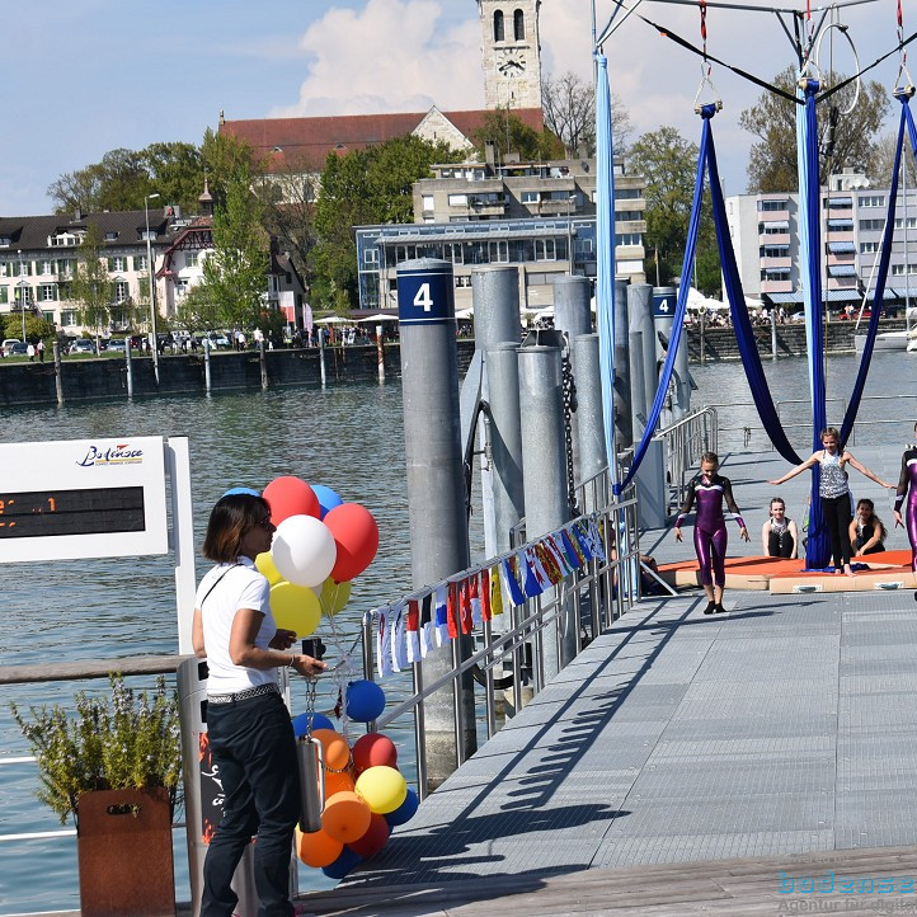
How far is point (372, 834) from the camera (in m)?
15.29
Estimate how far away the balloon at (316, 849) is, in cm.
1457.2
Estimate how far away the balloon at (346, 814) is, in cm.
1468.7
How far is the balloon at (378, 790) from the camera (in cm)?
1539.0
